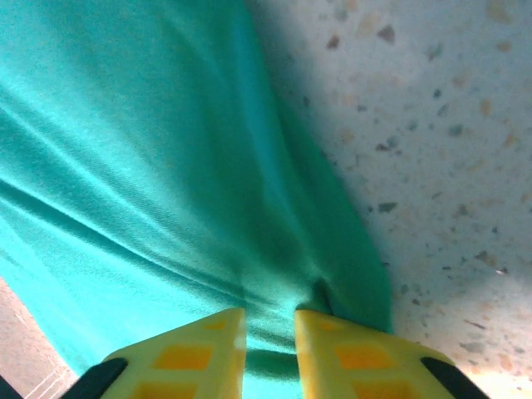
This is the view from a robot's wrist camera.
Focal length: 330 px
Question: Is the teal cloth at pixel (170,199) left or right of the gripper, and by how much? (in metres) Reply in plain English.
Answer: The arm's lateral step to align the jaws with the teal cloth is 0.026 metres left.

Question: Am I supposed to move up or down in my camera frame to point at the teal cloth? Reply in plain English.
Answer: To point straight at the teal cloth, the robot's hand shifts in its camera picture up.

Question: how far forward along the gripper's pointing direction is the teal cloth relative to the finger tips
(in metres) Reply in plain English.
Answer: The gripper's remaining advance to be level with the teal cloth is 0.008 metres.

